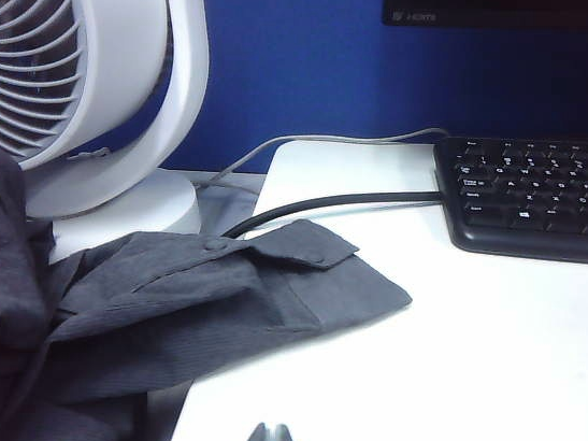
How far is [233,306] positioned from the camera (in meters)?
0.236

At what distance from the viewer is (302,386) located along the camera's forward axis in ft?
0.746

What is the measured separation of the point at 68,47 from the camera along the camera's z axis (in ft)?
0.899

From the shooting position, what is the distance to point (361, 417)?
21.1 centimetres

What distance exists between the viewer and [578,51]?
46.8 centimetres

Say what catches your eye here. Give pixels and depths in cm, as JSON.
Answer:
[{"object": "white fan", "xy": [75, 82], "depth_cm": 27.2}]

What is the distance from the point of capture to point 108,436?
0.620 feet

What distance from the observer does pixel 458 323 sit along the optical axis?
0.264 m

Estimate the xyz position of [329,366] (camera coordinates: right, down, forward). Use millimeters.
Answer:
(17, 72, 238)

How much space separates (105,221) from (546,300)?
305 mm

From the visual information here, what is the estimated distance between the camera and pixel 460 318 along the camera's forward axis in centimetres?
26.8

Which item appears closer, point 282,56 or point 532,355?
point 532,355

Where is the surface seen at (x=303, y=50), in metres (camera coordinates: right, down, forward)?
(0.010, -0.169, 0.490)

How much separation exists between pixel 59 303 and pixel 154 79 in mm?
169

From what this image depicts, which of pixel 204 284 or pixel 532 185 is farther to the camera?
pixel 532 185

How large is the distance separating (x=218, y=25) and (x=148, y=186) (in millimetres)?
178

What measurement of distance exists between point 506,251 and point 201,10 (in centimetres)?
25.7

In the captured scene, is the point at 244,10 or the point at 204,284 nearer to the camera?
the point at 204,284
